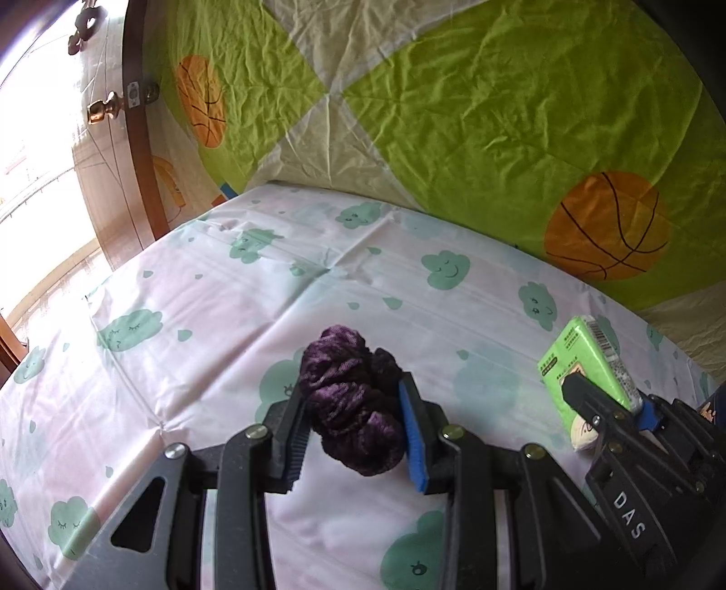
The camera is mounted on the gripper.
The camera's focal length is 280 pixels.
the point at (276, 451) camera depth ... 7cm
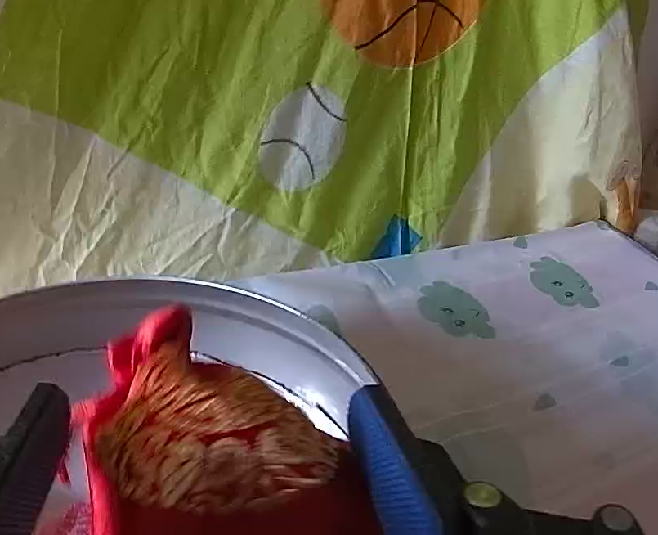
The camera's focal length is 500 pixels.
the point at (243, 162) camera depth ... 32cm
